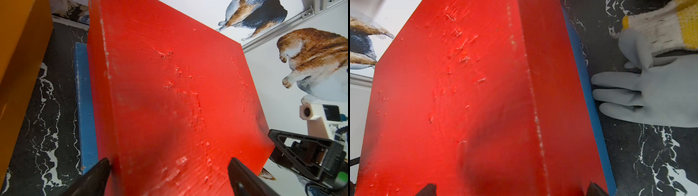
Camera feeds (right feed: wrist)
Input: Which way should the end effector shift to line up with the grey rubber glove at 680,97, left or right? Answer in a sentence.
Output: From the hand's current position, the grey rubber glove at 680,97 is to the right.
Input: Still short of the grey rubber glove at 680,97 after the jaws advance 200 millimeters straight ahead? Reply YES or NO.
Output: NO.
